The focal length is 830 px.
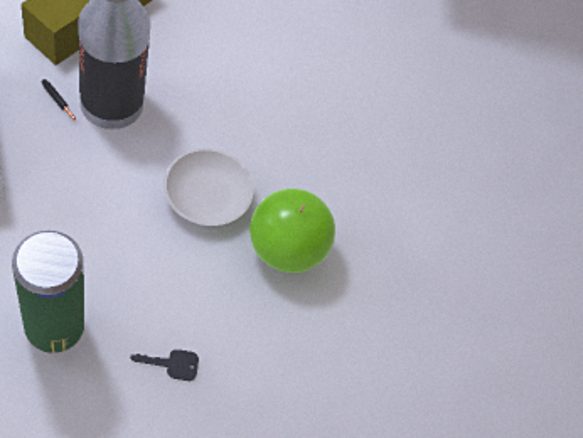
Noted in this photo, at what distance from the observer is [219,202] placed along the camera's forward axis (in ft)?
2.632

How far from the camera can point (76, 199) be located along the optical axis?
77.5cm

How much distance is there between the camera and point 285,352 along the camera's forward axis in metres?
0.747

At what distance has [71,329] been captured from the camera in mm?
666

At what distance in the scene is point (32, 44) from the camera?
0.852 m

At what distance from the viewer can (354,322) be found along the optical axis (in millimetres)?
776

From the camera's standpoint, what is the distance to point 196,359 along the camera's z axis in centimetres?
72.2

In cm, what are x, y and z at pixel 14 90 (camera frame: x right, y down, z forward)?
(-28.2, -13.2, 82.0)

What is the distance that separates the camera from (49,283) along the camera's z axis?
58.8cm

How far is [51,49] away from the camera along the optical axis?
2.719 ft

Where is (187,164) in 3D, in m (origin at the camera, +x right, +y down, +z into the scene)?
(-0.101, -0.053, 0.809)
